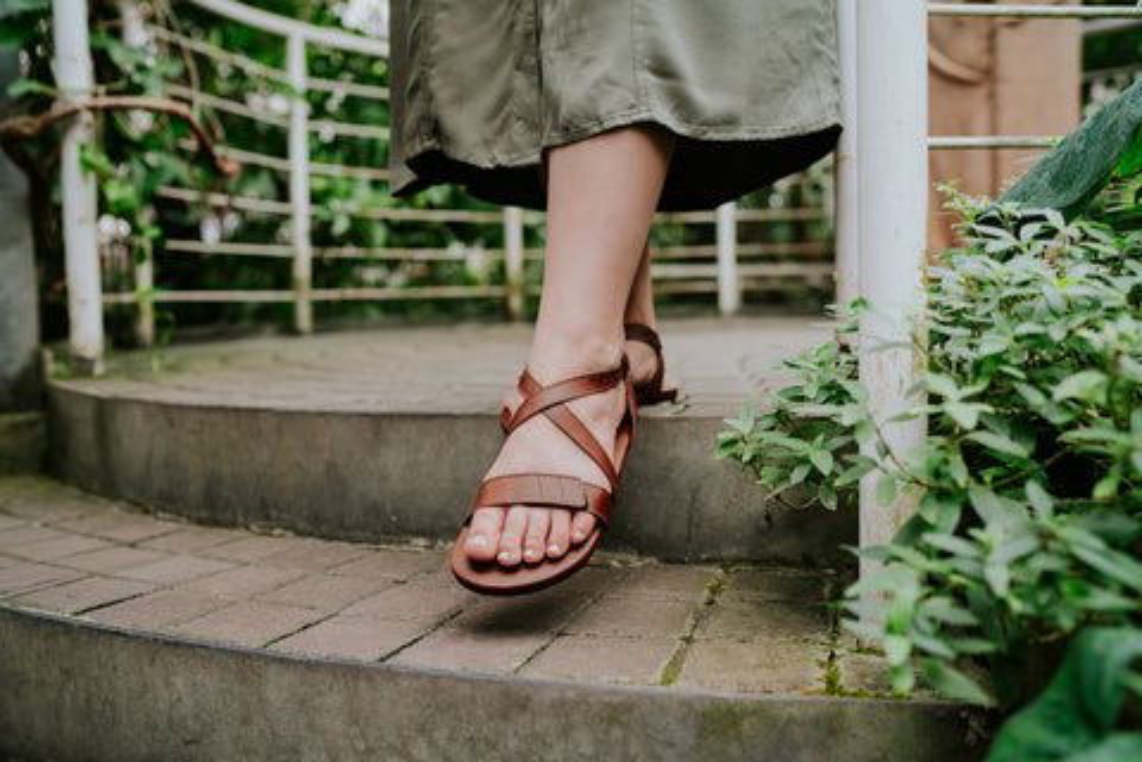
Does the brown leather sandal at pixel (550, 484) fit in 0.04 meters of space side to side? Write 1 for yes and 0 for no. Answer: 0
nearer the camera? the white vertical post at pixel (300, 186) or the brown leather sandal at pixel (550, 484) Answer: the brown leather sandal
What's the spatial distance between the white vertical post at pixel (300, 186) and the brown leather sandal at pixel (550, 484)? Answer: 58.6 inches
